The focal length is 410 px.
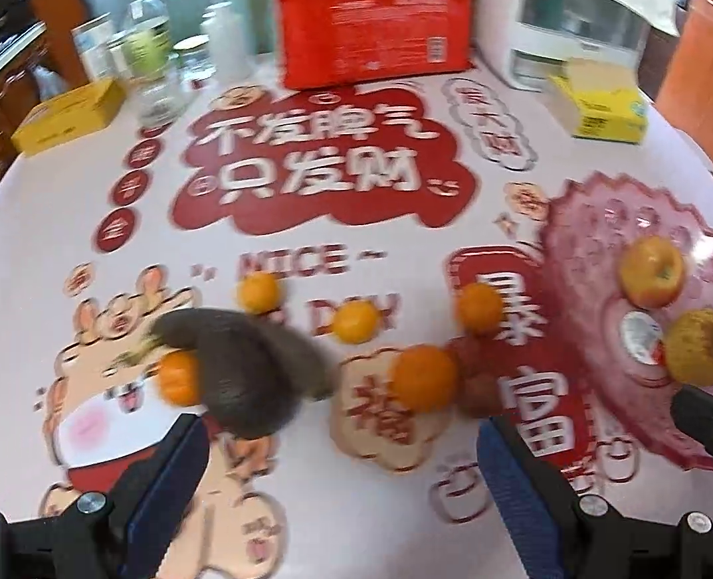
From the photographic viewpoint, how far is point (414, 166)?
0.416 m

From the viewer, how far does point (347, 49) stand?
0.469m

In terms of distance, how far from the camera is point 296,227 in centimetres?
36.7

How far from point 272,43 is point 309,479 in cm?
66.8

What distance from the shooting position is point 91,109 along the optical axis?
468 mm

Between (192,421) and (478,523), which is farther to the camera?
(478,523)

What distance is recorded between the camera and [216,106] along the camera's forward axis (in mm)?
501

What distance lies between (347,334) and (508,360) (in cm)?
12.5

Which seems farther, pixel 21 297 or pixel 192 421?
pixel 21 297

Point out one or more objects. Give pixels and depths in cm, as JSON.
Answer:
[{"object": "flat yellow box", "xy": [72, 116], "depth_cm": 46.6}, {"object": "yellow tissue box", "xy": [603, 113], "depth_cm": 42.9}, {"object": "dark avocado", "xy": [241, 375], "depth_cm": 23.4}, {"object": "white appliance", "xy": [560, 23], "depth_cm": 42.6}]

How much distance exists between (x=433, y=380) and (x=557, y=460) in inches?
4.50

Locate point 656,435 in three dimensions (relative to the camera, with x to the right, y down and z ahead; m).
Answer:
(0.186, 0.086, 0.189)

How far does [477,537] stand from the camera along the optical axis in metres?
0.222

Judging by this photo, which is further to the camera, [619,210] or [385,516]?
[619,210]

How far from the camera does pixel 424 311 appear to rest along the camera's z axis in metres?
0.318

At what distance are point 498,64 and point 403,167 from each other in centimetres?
28.2

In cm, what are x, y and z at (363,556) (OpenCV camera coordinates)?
(0.6, 16.7, 21.8)

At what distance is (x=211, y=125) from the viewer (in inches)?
18.64
